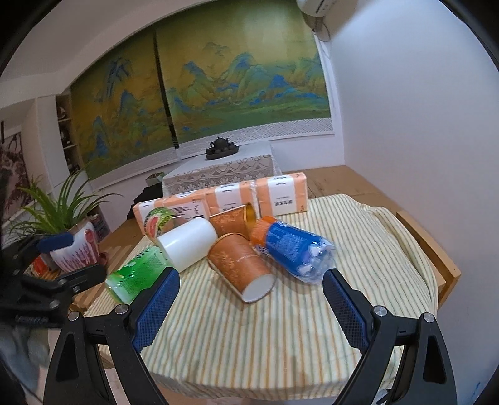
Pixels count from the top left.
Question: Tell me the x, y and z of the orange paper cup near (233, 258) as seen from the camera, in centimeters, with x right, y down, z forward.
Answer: (-2.2, 5.5, 24.7)

